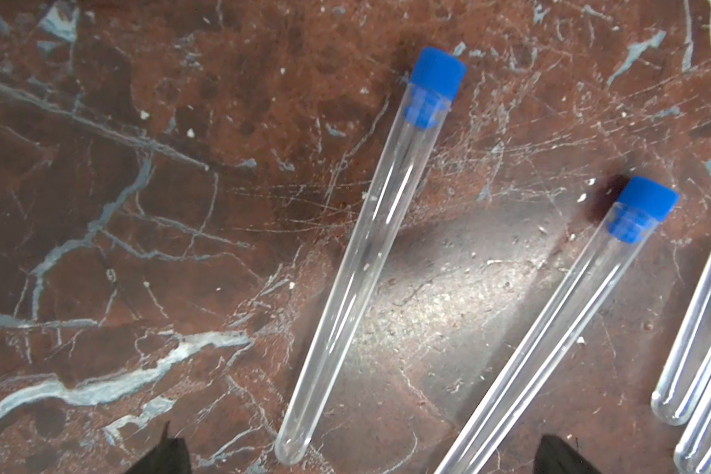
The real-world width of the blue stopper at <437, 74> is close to 15 mm.
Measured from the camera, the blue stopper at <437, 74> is 109 mm away.
